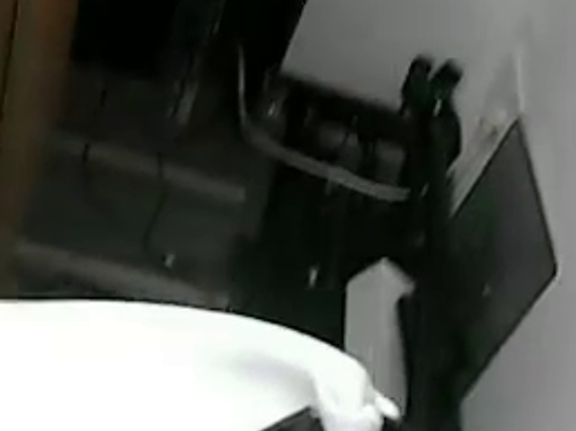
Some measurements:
Tell me which of the surface at (557, 48) and the surface at (65, 184) sits nearer to the lens. The surface at (557, 48)
At what distance from the camera does the surface at (126, 182) appear (m)? About 1.27 m
So how far away from us is the surface at (434, 1) in this picture (m)? About 1.18 m
Give me the depth of the surface at (224, 110). I need it in m. About 1.36 m
